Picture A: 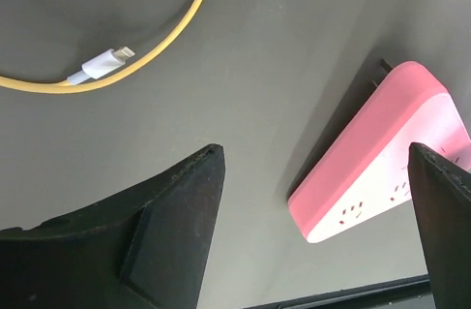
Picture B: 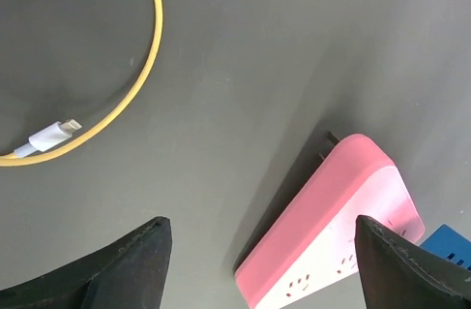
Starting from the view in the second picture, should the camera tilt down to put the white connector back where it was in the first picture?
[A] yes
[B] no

A

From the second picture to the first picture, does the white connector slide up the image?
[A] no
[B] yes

B

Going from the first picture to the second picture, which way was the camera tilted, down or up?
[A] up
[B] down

A

